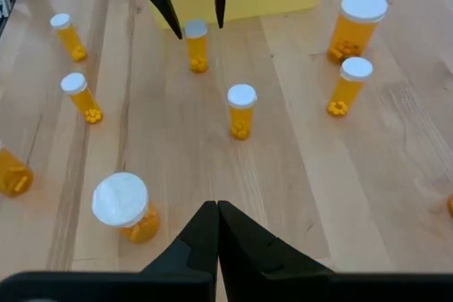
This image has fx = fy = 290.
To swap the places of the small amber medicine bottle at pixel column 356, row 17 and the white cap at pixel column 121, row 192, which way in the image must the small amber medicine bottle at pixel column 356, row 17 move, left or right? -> left
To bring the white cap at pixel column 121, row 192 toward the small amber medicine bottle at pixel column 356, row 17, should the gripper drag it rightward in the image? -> yes
